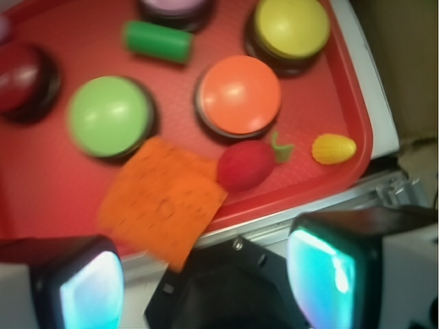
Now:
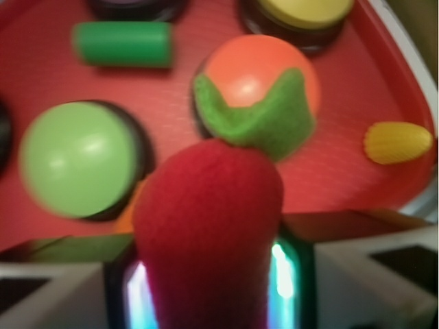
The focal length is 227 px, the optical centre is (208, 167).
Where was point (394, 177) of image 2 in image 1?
[330, 176]
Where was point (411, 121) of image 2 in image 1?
[354, 138]
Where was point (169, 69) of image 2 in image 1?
[183, 65]
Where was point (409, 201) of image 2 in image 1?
[332, 194]
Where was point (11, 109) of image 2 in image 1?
[63, 70]
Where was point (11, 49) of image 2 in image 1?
[70, 24]
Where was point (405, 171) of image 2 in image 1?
[339, 173]
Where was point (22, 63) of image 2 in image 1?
[77, 37]
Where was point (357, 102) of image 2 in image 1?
[315, 116]
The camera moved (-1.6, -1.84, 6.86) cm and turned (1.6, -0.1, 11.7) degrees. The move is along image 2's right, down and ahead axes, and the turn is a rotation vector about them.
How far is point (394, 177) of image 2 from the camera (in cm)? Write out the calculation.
Same point in image 1: (330, 176)
Lens distortion: too large to triangulate
Depth by eye: about 16.7 cm
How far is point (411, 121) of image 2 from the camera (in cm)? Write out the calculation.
Same point in image 1: (354, 138)
Lens distortion: too large to triangulate
Depth by eye: about 16.9 cm
